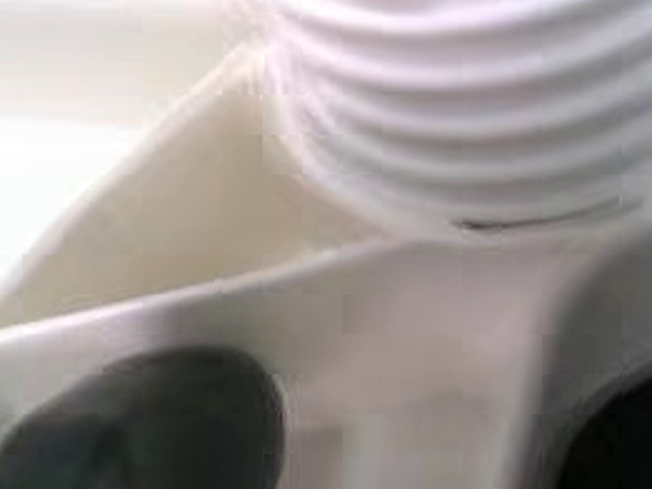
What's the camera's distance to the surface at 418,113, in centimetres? Roughly 8.4 centimetres
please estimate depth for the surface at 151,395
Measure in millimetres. Roughly 81 millimetres
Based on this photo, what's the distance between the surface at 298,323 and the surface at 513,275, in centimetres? Roughly 2.2 centimetres
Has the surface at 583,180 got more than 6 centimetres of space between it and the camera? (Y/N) Y
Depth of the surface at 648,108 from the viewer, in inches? Roughly 3.3 inches
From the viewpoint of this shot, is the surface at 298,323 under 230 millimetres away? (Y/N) Y
